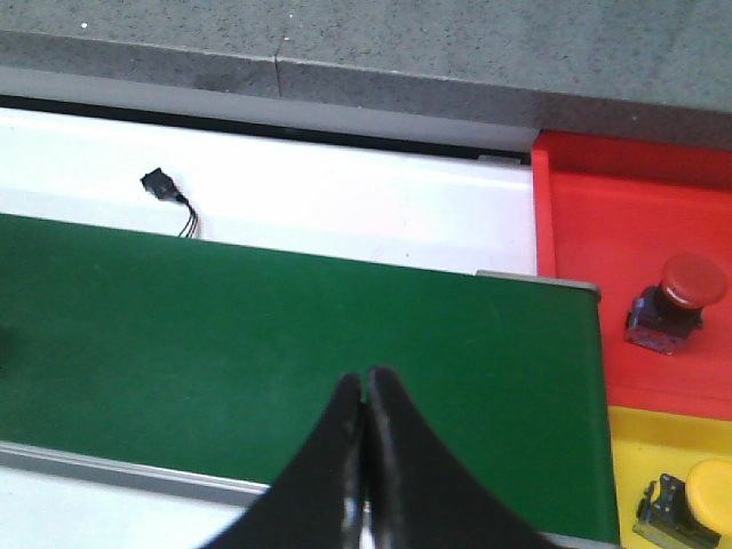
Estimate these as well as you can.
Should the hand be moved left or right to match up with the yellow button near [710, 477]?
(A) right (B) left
A
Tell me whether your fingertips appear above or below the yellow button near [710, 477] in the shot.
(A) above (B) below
A
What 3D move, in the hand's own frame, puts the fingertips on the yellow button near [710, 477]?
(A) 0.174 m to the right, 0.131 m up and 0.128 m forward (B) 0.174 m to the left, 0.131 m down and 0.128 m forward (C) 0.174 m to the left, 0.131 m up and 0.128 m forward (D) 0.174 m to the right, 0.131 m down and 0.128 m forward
D
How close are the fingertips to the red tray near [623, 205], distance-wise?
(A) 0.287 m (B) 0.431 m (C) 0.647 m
B
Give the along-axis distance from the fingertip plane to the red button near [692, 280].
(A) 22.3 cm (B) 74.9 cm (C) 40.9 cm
A
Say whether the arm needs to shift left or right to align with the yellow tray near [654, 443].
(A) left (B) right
B
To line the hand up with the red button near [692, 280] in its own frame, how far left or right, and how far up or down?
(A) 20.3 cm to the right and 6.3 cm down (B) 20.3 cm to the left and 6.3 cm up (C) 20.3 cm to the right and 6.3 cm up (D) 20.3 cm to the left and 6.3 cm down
A
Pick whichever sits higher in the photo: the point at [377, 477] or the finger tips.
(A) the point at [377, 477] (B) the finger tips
B
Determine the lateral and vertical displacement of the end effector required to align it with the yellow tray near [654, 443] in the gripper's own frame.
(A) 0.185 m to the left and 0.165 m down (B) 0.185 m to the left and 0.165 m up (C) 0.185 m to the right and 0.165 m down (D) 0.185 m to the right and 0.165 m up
C
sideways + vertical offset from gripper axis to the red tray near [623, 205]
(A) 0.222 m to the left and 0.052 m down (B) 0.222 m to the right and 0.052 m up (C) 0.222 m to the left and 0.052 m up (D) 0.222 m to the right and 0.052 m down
D
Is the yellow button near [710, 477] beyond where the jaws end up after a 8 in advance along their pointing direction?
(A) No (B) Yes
A
